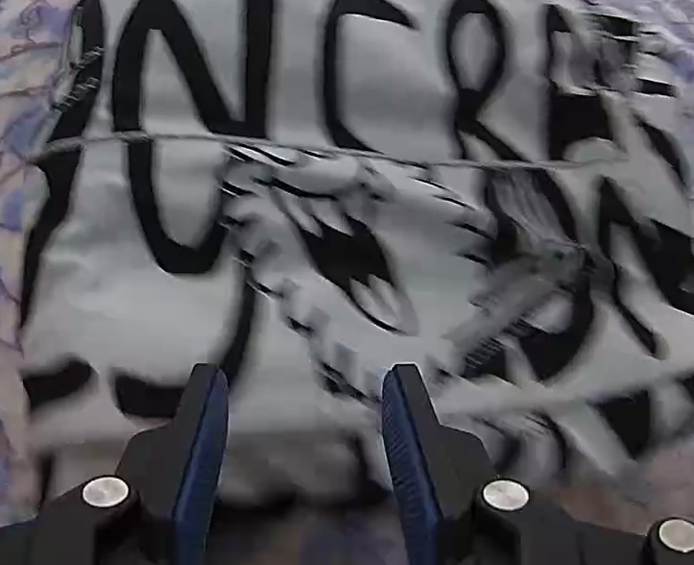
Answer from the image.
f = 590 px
**Are the camera and the spot at pixel (661, 508) separated by more than 30 inches?
Options: No | Yes**
No

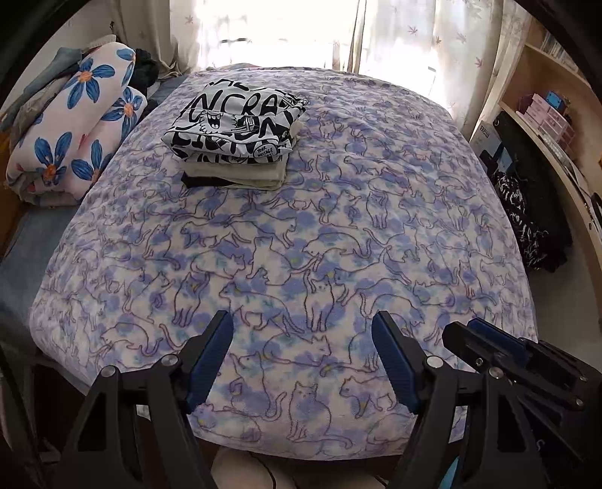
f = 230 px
**Are the camera and the spot at pixel (470, 139) separated by more than 90 inches?
Options: Yes | No**
No

